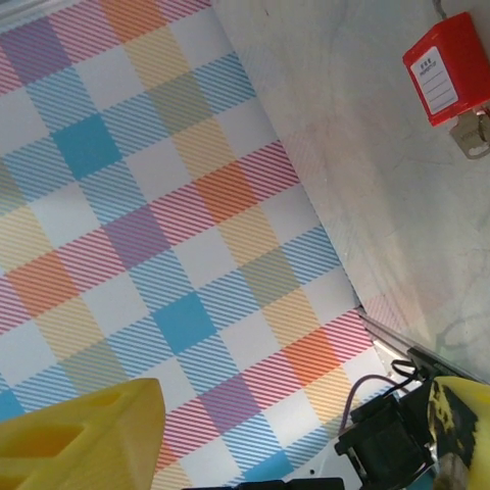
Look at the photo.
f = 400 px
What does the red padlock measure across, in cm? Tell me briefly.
About 3.9 centimeters, judging by the image.
